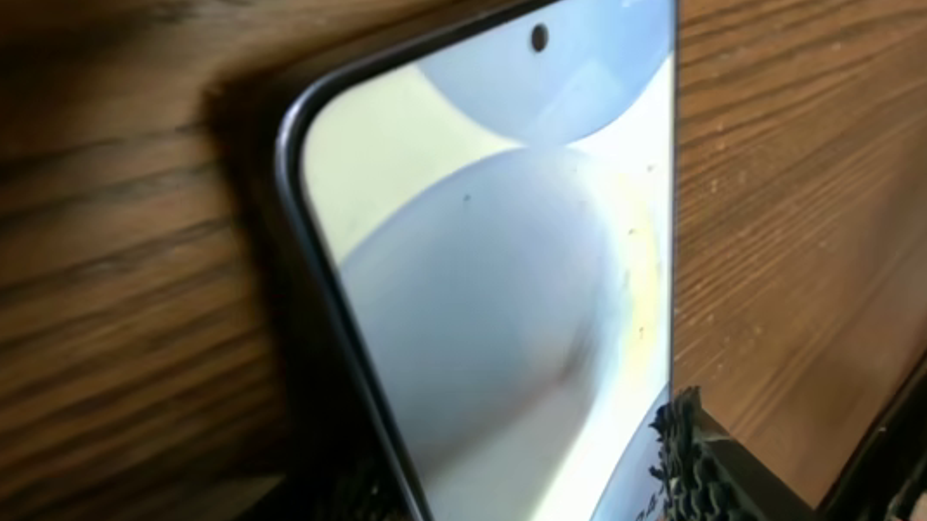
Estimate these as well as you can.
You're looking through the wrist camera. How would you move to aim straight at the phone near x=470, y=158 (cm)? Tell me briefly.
Just 0.4 cm to the left and 4.8 cm up.

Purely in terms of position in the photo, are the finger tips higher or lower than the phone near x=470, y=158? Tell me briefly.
In the photo, the finger tips appear lower than the phone near x=470, y=158.

